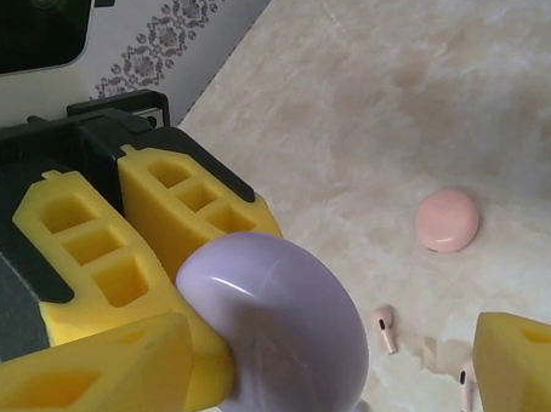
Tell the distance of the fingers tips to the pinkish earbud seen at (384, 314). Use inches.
10.7in
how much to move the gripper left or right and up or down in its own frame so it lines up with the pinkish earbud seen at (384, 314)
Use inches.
right 1.5in, down 7.3in
